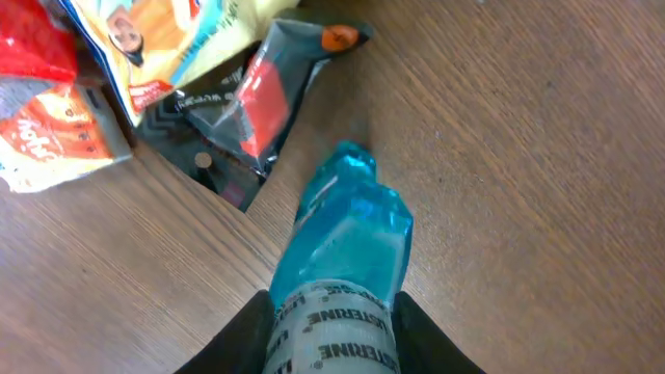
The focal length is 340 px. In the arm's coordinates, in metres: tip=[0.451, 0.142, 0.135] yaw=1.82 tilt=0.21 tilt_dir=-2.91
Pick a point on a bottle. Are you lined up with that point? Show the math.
Bottle: pixel (348, 234)
Going straight down, the gripper lands at: (328, 309)
Error right in the image ≈ 0.007 m
Error up in the image ≈ 0.014 m
Image right, in the arm's axes = (cos(yaw), sin(yaw)) = (cos(1.82), sin(1.82)) = (-0.247, 0.969)
Image up, in the arm's axes = (-sin(yaw), cos(yaw)) = (-0.969, -0.247)
Move = error right * image right + error up * image up = 0.007 * (-0.247, 0.969) + 0.014 * (-0.969, -0.247) = (-0.015, 0.003) m
Target = tip + move = (0.451, 0.142) + (-0.015, 0.003) = (0.436, 0.145) m
Distance to move = sqrt((-0.015)^2 + 0.003^2) = 0.015 m
Lined up (within 0.02 m)? 0.015 < 0.02, so yes
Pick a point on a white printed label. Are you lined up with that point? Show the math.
White printed label: pixel (335, 335)
Going straight down, the gripper lands at: (328, 309)
Error right in the image ≈ 0.001 m
Error up in the image ≈ 0.006 m (as if seen from straight overhead; perspective puts the point's pixel below the landing spot)
Image right, in the arm's axes = (cos(yaw), sin(yaw)) = (cos(1.82), sin(1.82)) = (-0.247, 0.969)
Image up, in the arm's axes = (-sin(yaw), cos(yaw)) = (-0.969, -0.247)
Move = error right * image right + error up * image up = 0.001 * (-0.247, 0.969) + 0.006 * (-0.969, -0.247) = (-0.006, -0.001) m
Target = tip + move = (0.451, 0.142) + (-0.006, -0.001) = (0.445, 0.141) m
Distance to move = sqrt((-0.006)^2 + (-0.001)^2) = 0.006 m
Lined up (within 0.02 m)? 0.006 < 0.02, so yes
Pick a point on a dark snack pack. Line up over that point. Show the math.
Dark snack pack: pixel (260, 104)
Going straight down, the gripper lands at: (328, 309)
Error right in the image ≈ -0.039 m
Error up in the image ≈ 0.058 m
Image right, in the arm's axes = (cos(yaw), sin(yaw)) = (cos(1.82), sin(1.82)) = (-0.247, 0.969)
Image up, in the arm's axes = (-sin(yaw), cos(yaw)) = (-0.969, -0.247)
Move = error right * image right + error up * image up = -0.039 * (-0.247, 0.969) + 0.058 * (-0.969, -0.247) = (-0.047, -0.052) m
Target = tip + move = (0.451, 0.142) + (-0.047, -0.052) = (0.404, 0.090) m
Distance to move = sqrt((-0.047)^2 + (-0.052)^2) = 0.070 m
Lined up before the move (within 0.02 m)? 0.070 >= 0.02, so no
